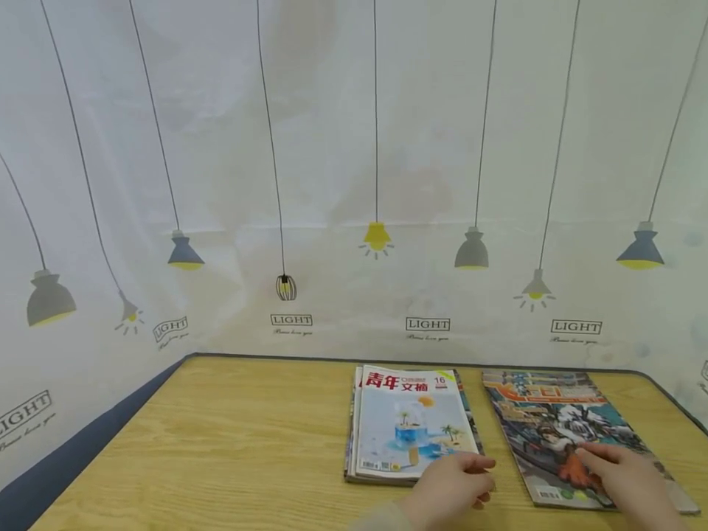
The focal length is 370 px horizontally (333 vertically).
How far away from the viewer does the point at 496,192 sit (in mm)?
687

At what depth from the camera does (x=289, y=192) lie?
2.292ft

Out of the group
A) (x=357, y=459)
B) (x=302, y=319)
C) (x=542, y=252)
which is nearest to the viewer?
(x=357, y=459)

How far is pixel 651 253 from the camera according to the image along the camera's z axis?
2.211 feet

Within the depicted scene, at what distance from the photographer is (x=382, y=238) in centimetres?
72.7

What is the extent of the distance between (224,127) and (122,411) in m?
0.615

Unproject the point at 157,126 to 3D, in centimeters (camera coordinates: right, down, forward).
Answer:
(-35.4, -27.8, 66.0)

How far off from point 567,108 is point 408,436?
65.1 cm

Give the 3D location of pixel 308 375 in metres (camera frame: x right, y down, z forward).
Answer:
(-0.099, 0.264, 0.798)

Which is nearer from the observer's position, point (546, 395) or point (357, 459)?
point (357, 459)

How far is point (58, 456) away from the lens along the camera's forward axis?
59.7 centimetres

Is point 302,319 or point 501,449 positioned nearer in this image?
point 501,449

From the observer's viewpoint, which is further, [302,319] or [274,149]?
[302,319]

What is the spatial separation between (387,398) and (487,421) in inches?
6.87

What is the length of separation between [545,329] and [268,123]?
0.697 meters

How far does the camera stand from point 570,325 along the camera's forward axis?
29.65 inches

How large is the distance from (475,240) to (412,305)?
7.44 inches

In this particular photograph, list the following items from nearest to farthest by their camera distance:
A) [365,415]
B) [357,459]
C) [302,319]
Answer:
1. [357,459]
2. [365,415]
3. [302,319]

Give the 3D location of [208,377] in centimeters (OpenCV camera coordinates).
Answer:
(-31.6, 26.9, 79.6)

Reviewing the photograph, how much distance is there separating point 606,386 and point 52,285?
98.0 centimetres

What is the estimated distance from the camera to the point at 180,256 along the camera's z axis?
0.746 m

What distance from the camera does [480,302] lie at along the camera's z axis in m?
0.757

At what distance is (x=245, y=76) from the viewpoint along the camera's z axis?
62.8 centimetres
